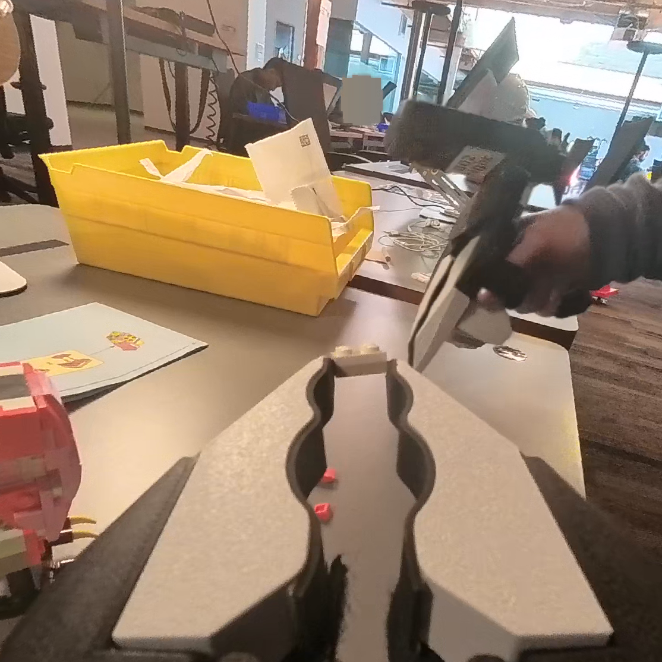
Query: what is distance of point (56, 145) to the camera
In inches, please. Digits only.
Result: 209.4
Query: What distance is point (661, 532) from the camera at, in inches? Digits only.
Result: 47.2
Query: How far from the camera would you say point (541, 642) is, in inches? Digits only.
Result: 2.2
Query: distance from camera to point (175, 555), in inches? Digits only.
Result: 2.8
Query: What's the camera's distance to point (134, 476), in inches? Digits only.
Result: 9.9
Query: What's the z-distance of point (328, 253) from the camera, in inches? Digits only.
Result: 18.4
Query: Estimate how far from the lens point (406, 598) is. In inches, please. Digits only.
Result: 7.7
